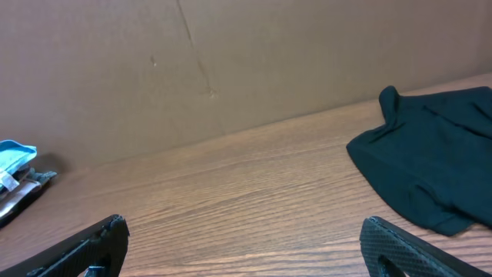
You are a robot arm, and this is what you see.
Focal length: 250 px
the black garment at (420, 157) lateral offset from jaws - Right 0.253 m
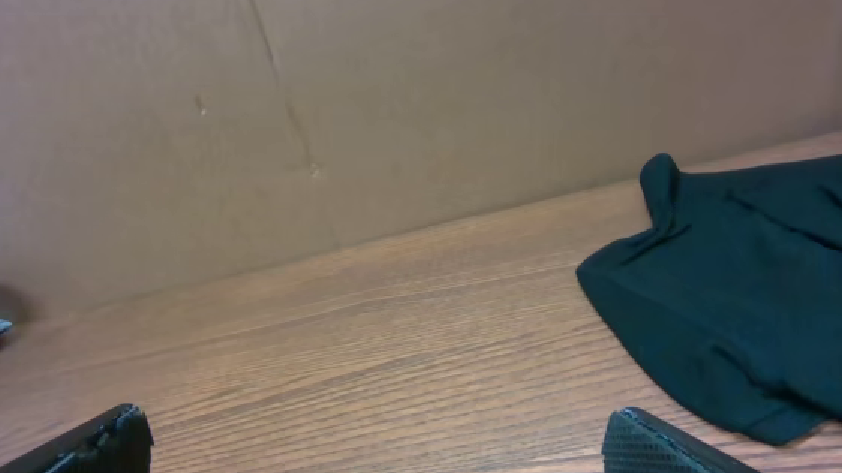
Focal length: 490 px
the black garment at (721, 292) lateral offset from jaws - Right 0.253 m
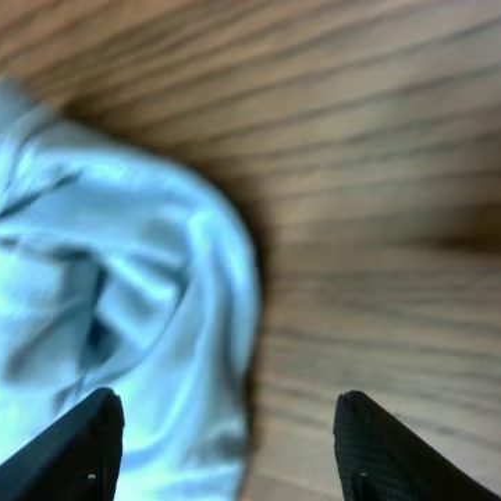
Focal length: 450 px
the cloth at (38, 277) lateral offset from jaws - Left 0.057 m
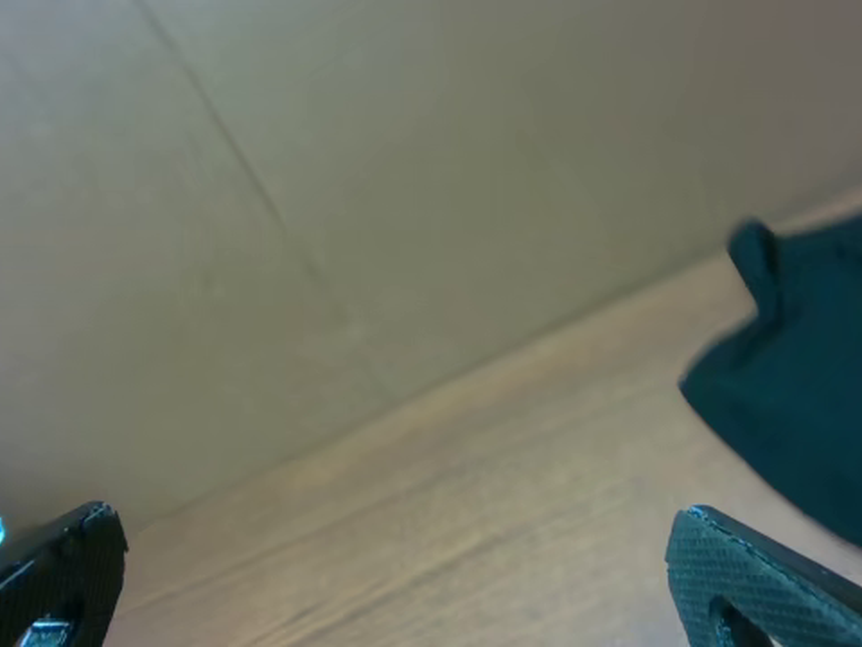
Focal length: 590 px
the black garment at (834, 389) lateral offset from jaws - Right 0.268 m
